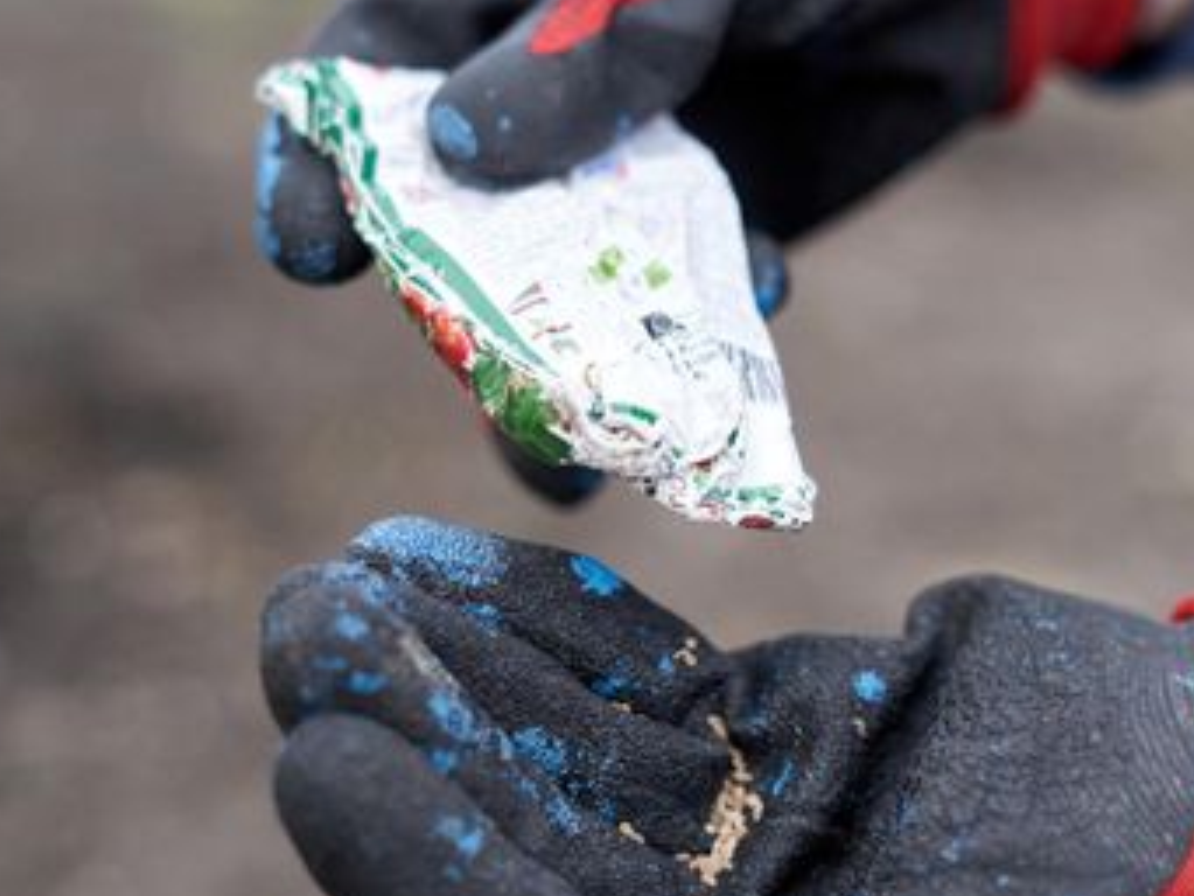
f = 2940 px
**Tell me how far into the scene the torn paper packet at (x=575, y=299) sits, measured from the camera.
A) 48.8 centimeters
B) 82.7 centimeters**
A

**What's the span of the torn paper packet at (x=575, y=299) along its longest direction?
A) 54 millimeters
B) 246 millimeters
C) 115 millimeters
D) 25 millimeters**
C

